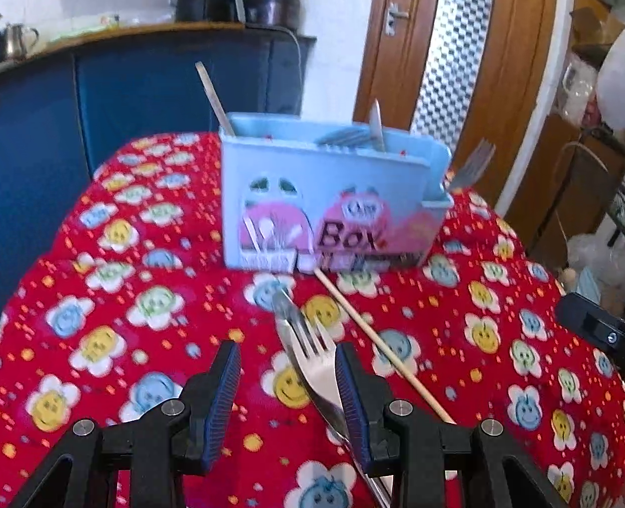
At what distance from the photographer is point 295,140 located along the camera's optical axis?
240 mm

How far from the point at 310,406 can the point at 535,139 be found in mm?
1538

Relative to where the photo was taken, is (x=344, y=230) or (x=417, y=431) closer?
(x=417, y=431)

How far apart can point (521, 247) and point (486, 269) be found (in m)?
0.14

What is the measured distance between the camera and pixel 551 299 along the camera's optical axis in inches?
10.75

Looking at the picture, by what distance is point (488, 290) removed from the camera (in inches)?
10.49

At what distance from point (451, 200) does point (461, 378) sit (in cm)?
14.8

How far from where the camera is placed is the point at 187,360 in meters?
0.17

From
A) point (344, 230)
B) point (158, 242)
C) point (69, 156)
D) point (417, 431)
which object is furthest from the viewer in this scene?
point (69, 156)

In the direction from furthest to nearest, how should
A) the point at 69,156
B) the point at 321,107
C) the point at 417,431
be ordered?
the point at 321,107, the point at 69,156, the point at 417,431

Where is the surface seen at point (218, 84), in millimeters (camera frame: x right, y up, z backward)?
(-297, 564, -873)

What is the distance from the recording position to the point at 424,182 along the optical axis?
8.50 inches

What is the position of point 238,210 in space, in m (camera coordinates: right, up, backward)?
(-0.052, 0.031, -0.211)

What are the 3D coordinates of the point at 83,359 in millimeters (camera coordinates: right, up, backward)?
(-149, -68, -152)

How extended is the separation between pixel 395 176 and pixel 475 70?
1.42 meters

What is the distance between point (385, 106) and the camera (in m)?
1.40

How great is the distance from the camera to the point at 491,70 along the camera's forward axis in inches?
42.52

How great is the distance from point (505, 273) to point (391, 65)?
53.55 inches

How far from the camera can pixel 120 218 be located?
0.873ft

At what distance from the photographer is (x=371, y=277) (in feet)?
0.85

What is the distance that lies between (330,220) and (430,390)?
137mm

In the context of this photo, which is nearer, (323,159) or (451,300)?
(323,159)

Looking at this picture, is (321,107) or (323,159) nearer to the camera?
(323,159)
